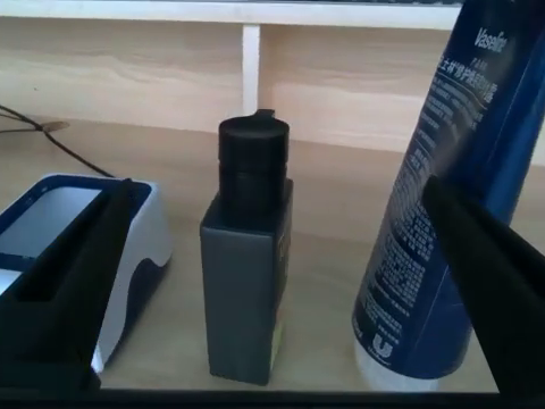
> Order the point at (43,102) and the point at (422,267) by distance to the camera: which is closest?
the point at (422,267)
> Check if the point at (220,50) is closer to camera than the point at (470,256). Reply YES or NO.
NO
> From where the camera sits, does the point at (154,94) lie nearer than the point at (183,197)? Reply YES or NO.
NO
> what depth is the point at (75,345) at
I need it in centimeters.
about 7.5 cm
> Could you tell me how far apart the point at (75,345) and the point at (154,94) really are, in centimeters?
about 48.3 cm
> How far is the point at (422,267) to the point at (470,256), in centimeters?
about 4.7 cm
